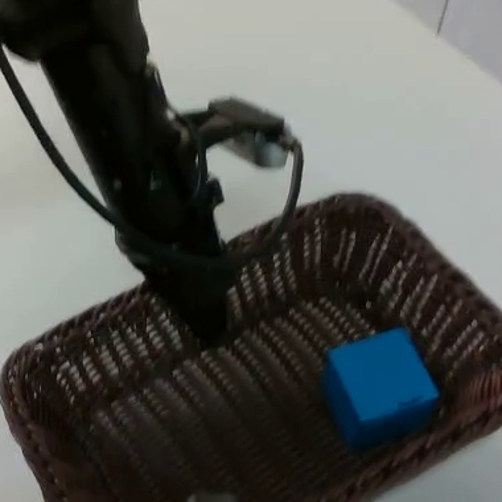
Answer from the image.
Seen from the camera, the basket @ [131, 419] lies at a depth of 552 millimeters.
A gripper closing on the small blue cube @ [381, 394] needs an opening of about 67 millimeters.
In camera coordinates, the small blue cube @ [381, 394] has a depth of 493 millimeters.
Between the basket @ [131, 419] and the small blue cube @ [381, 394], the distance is 167 millimeters.
